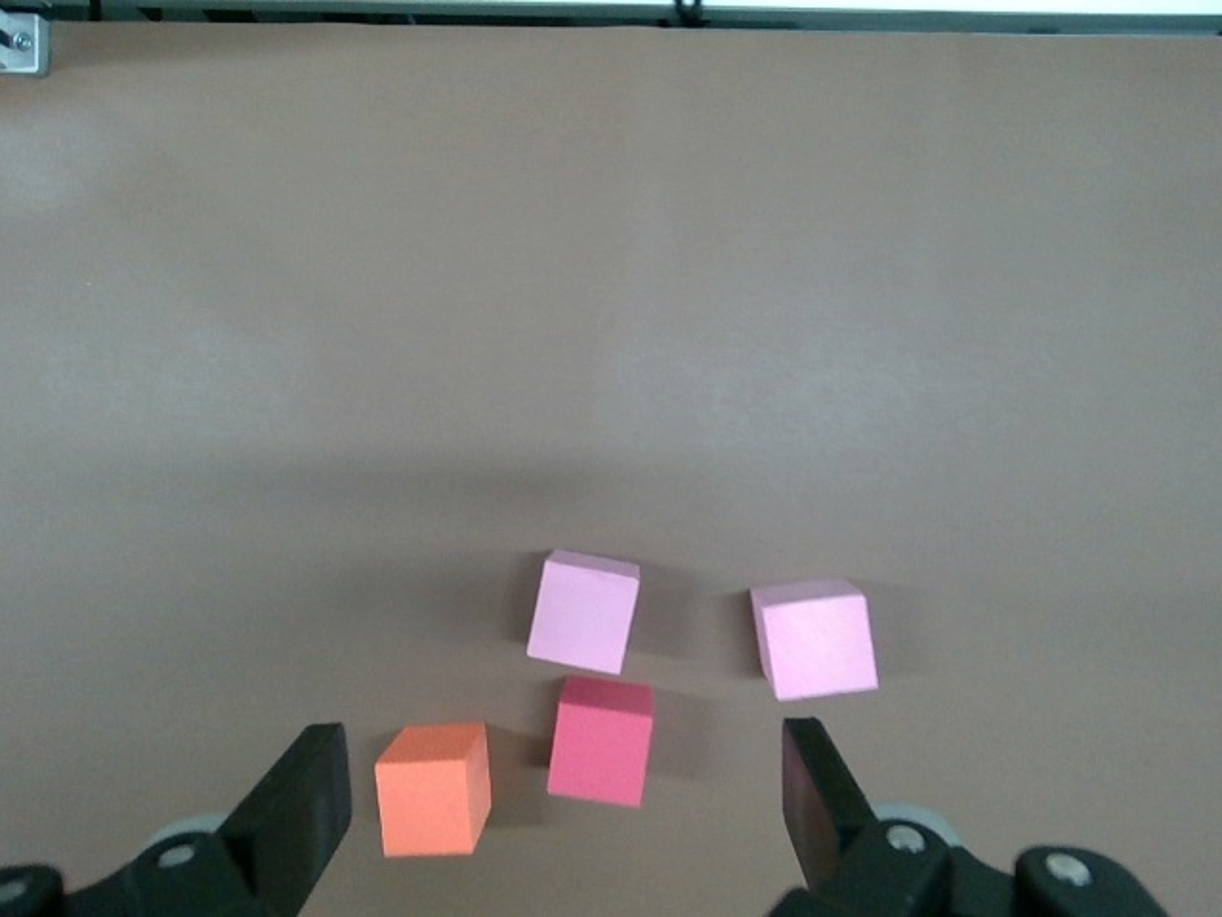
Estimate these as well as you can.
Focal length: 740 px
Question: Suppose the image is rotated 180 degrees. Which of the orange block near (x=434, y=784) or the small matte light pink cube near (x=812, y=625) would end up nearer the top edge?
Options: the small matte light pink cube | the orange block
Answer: the orange block

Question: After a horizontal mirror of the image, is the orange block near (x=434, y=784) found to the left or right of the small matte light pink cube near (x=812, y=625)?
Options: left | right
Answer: right

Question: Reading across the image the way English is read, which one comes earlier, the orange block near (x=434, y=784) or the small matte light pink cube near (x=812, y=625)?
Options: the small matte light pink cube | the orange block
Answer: the orange block

